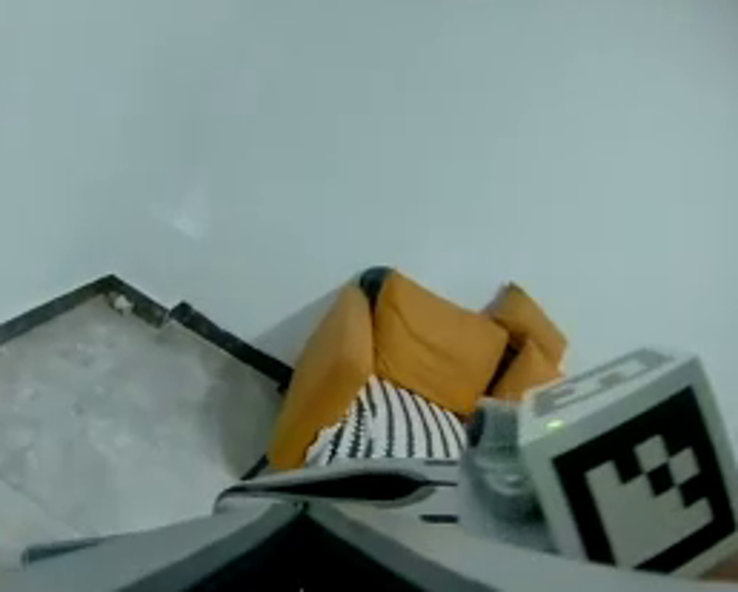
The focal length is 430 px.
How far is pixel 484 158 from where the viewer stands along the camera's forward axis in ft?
4.871

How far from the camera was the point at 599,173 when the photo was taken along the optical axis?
153.0 cm

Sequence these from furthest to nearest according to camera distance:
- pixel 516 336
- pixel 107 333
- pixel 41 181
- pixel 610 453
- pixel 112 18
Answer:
1. pixel 516 336
2. pixel 107 333
3. pixel 41 181
4. pixel 112 18
5. pixel 610 453

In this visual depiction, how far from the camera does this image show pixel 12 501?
0.649 m

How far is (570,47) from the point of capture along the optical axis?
1.380m

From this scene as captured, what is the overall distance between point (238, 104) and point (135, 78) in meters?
0.486

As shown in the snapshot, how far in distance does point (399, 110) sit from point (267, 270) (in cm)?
73.5

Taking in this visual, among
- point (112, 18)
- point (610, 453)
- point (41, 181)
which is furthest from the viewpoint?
point (41, 181)

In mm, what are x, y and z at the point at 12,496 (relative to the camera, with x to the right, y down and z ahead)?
(-715, 422, 658)

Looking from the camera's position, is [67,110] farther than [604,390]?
Yes

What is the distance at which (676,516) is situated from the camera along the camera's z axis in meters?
0.107

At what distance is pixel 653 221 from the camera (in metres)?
1.605

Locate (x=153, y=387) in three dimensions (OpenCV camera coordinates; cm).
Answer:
(-67.0, 29.2, 122.9)

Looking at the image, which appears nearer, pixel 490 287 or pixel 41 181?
pixel 41 181

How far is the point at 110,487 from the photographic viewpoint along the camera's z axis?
2.780 feet

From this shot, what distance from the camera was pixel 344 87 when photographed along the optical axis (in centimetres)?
137.1

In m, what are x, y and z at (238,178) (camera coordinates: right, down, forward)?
(-0.450, -0.416, 1.436)

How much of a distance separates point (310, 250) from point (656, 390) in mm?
1467

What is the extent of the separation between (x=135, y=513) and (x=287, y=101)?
1309 millimetres

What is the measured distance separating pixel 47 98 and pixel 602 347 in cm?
203.2

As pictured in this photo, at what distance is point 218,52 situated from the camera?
1.232 m

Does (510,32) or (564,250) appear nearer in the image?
(510,32)

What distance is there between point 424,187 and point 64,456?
136.2 centimetres
